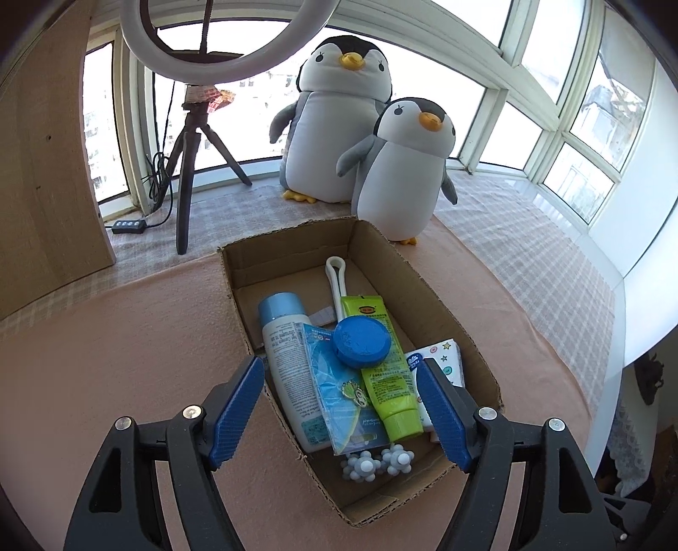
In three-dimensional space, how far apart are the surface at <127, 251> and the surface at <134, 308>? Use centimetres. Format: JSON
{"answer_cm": 11.4}
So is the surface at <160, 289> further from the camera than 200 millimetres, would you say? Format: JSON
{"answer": true}
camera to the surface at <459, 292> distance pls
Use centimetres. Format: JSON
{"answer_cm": 34.2}
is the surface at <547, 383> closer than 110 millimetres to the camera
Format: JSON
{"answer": false}
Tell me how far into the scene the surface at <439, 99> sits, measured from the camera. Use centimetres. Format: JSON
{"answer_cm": 51.7}
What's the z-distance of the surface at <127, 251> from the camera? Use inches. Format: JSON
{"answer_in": 11.0}
